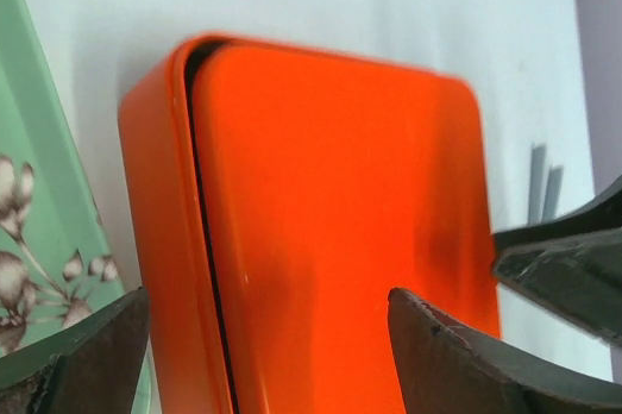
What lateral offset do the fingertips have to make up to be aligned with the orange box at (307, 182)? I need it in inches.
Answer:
0.6 inches right.
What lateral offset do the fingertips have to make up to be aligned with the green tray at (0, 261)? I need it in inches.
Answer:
3.9 inches left.
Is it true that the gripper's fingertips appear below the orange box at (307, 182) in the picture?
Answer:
Yes.
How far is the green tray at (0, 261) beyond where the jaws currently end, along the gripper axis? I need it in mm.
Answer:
25 millimetres.
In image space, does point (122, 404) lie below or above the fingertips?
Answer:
Below.
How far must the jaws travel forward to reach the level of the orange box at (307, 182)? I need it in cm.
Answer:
5.7 centimetres.
